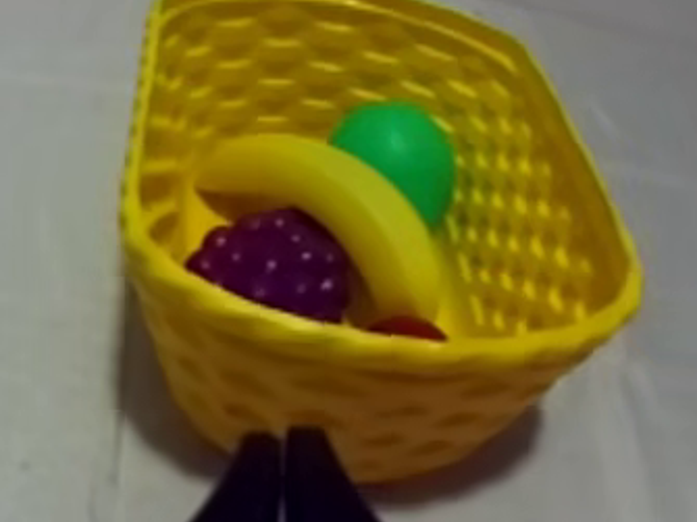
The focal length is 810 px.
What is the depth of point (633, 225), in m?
0.468
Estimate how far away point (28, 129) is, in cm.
41.2
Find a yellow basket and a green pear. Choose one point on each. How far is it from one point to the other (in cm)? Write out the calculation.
Yellow basket: pixel (215, 367), depth ≈ 24.7 cm
Green pear: pixel (398, 150), depth ≈ 36.6 cm
Gap across the image ≈ 10.9 cm
Depth gap = 36.6 - 24.7 = 11.9 cm
Straight-line distance = √(gap across the image² + depth gap²) = √(10.9² + 11.9²) = 16.1 cm
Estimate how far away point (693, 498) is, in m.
0.334
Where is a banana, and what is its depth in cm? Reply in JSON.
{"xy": [323, 206], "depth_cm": 34.5}
